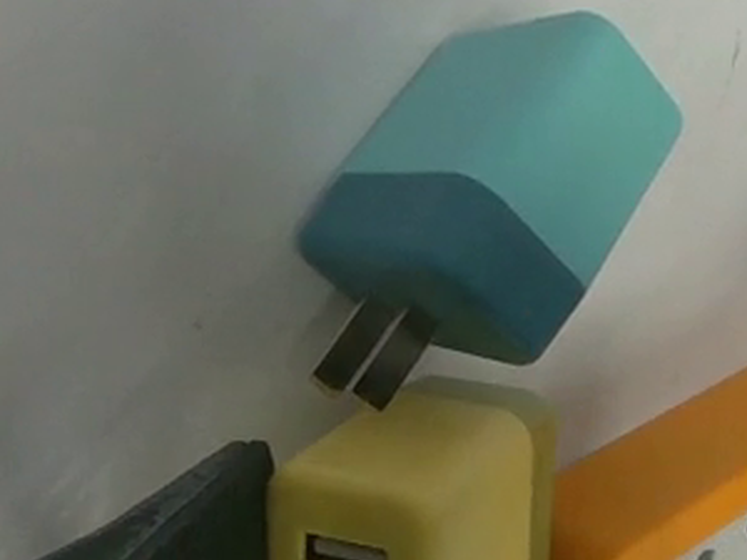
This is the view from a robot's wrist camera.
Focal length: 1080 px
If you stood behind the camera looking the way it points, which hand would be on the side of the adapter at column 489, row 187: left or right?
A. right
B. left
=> A
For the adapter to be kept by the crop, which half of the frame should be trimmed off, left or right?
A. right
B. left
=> B
